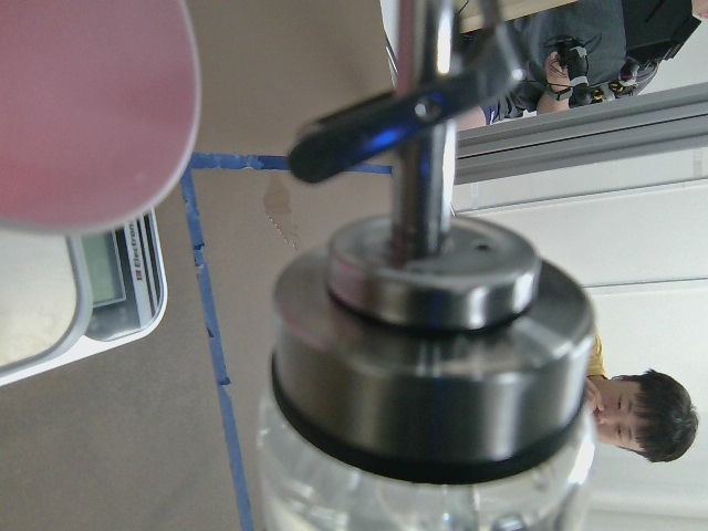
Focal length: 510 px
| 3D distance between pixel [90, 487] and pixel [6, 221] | 0.181 meters |
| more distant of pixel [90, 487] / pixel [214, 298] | pixel [214, 298] |
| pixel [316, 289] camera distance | 0.209 meters |
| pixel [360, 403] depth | 0.176 meters |
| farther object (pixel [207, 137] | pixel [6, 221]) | pixel [207, 137] |
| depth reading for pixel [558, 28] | 1.444 meters |
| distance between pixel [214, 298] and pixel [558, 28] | 1.490 meters |
